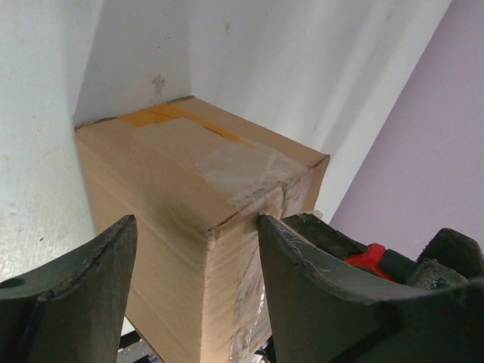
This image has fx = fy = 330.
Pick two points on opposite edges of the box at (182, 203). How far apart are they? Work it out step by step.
Real size ≈ 16.8 cm
Edge pixels: (139, 333), (215, 107)
Apparent size = √((215 − 139)² + (333 − 107)²) = 238 px
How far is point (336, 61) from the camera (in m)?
0.390
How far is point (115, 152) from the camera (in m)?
0.176
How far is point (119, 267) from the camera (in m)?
0.117
